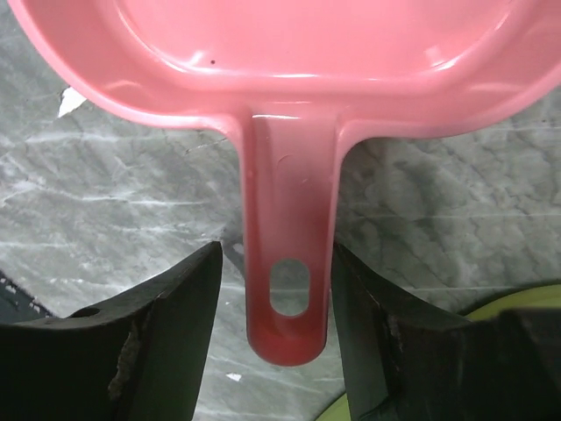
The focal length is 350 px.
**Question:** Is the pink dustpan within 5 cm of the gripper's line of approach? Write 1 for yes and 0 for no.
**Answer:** 0

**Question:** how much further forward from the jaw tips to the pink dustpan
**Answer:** 2.5 cm

